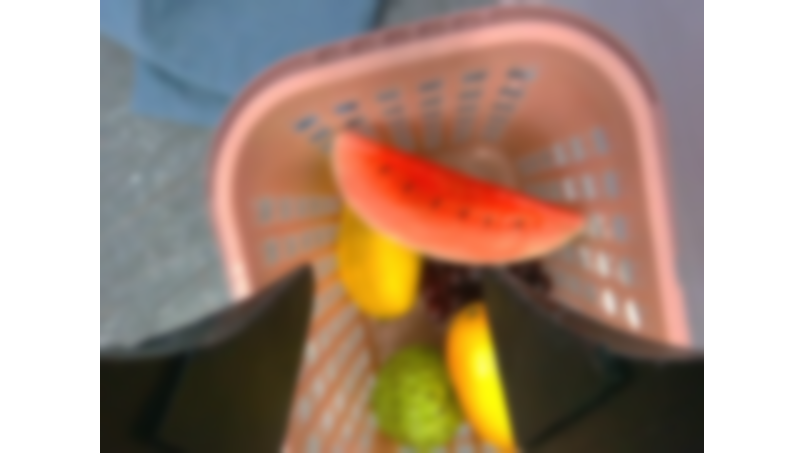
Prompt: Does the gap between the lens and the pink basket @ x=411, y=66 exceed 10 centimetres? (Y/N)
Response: Y

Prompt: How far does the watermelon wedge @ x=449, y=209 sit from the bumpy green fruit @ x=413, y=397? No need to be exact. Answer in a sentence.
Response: From the bumpy green fruit @ x=413, y=397 to the watermelon wedge @ x=449, y=209 it is 14 centimetres.

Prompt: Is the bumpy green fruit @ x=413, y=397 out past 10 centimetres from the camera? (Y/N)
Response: Y

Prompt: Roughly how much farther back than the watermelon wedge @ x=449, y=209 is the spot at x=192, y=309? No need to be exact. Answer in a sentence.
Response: In this image, the spot at x=192, y=309 is behind the watermelon wedge @ x=449, y=209 by roughly 14 centimetres.

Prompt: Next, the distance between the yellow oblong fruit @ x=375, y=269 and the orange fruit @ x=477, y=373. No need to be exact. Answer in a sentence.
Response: The vector from the yellow oblong fruit @ x=375, y=269 to the orange fruit @ x=477, y=373 has a length of 10 centimetres.

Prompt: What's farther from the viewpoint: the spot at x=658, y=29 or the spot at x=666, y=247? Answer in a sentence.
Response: Depth comparison of the spot at x=658, y=29 and the spot at x=666, y=247: the farther is the spot at x=658, y=29.

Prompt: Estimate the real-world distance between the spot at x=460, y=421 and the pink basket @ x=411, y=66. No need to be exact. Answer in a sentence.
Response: As the crow flies, the spot at x=460, y=421 to the pink basket @ x=411, y=66 is 24 centimetres.

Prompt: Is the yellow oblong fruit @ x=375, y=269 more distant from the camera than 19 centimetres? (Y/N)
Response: Y

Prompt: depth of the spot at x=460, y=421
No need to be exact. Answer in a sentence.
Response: The spot at x=460, y=421 has a depth from the camera of 26 centimetres.

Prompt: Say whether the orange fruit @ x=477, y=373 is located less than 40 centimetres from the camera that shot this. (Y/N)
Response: Y

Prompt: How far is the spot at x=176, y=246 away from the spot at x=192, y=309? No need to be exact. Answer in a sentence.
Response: The Euclidean distance from the spot at x=176, y=246 to the spot at x=192, y=309 measures 6 centimetres.

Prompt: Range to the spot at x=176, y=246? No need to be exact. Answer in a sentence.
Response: Relative to the camera, the spot at x=176, y=246 sits at a depth of 35 centimetres.

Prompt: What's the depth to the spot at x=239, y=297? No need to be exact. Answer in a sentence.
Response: Seen from the camera, the spot at x=239, y=297 lies at a depth of 17 centimetres.

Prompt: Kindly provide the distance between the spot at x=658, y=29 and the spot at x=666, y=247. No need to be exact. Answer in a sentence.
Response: The spot at x=666, y=247 lies at a distance from the spot at x=658, y=29 of about 25 centimetres.

